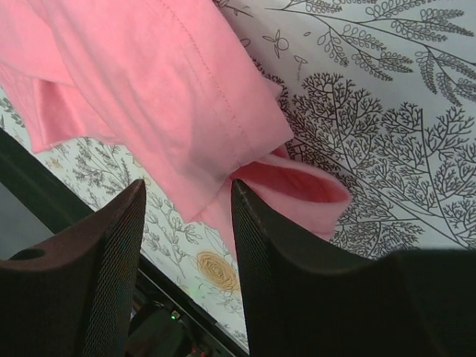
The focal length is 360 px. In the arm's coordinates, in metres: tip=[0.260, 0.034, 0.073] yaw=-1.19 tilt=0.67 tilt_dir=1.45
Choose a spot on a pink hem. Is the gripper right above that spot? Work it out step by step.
Pink hem: at (145, 52)
Spot straight below the gripper: (222, 155)
Offset right in the image: about -0.047 m
Offset up in the image: about 0.038 m
Image right, in the arm's axes = (cos(yaw), sin(yaw)) = (cos(-1.19), sin(-1.19)) = (0.372, -0.928)
Image up, in the arm's axes = (-sin(yaw), cos(yaw)) = (0.928, 0.372)
Move = offset right * image right + offset up * image up = -0.047 * (0.372, -0.928) + 0.038 * (0.928, 0.372) = (0.018, 0.058) m
New position = tip + move = (0.260, 0.034) + (0.018, 0.058) = (0.278, 0.092) m
Distance to move = sqrt(0.018^2 + 0.058^2) = 0.061 m
Lined up (within 0.02 m)? 0.061 >= 0.02, so no
